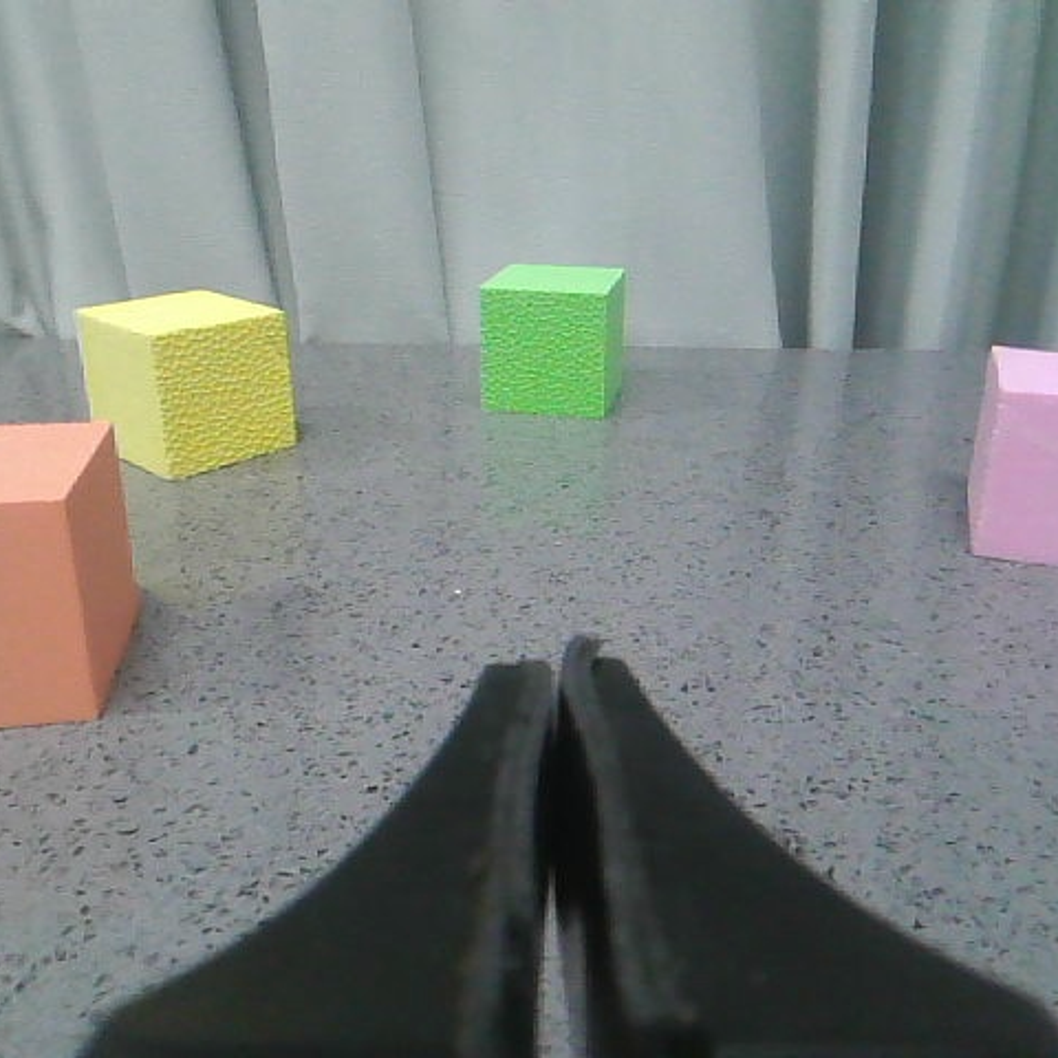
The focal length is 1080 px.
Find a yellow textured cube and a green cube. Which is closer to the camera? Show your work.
Yellow textured cube: at (186, 369), depth ≈ 42.6 cm
Green cube: at (554, 318), depth ≈ 49.8 cm
Compare the depths: 42.6 < 49.8
Closer: yellow textured cube
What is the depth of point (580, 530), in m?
0.392
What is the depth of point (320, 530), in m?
0.391
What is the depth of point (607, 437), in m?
0.490
